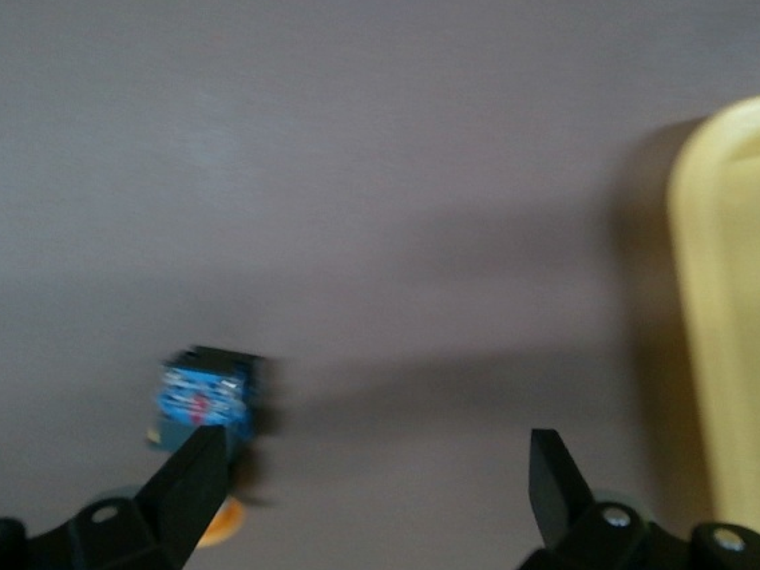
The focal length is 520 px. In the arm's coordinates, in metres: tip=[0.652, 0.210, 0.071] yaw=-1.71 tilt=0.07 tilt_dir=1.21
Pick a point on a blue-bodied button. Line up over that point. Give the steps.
Blue-bodied button: pixel (206, 395)
Spot straight below the gripper: (403, 363)
Gap right in the image ≈ -0.084 m
Gap up in the image ≈ -0.007 m
Image right, in the arm's axes = (cos(yaw), sin(yaw)) = (cos(-1.71), sin(-1.71)) = (-0.139, -0.990)
Image up, in the arm's axes = (-sin(yaw), cos(yaw)) = (0.990, -0.139)
Move = gap right * image right + gap up * image up = -0.084 * (-0.139, -0.990) + (-0.007) * (0.990, -0.139) = (0.005, 0.084) m
Goal = tip + move = (0.652, 0.210) + (0.005, 0.084) = (0.657, 0.294) m
Distance to move = sqrt(0.005^2 + 0.084^2) = 0.084 m
Lined up before moving (within 0.02 m)? 0.084 >= 0.02, so no
